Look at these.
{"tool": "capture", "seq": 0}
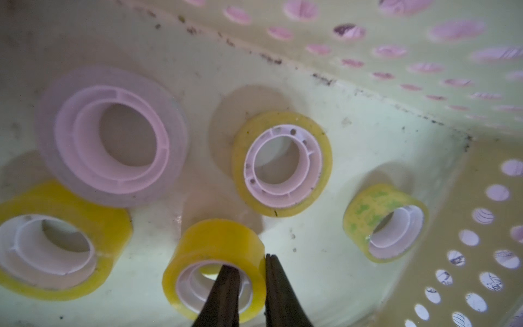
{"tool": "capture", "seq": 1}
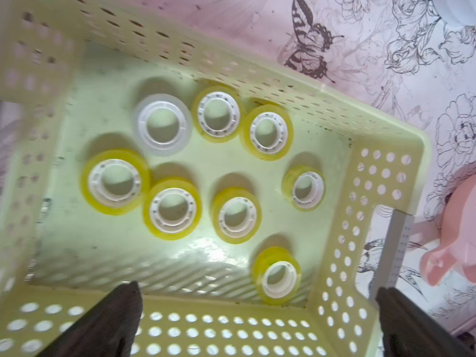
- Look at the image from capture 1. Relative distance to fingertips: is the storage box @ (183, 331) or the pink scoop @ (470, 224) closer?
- The storage box.
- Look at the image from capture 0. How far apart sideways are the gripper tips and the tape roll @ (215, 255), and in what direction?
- Left 1.5 centimeters.
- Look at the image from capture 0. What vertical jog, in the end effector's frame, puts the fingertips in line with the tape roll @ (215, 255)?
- Up 2.6 centimeters.
